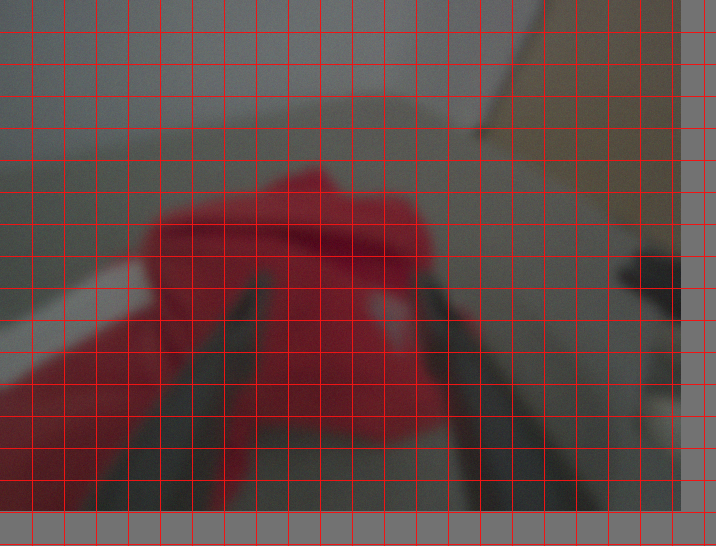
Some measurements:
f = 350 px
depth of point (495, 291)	11 inches
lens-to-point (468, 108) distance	44 inches
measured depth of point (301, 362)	5 inches
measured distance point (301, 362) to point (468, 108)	47 inches
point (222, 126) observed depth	15 inches
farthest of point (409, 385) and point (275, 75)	point (275, 75)
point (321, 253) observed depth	6 inches
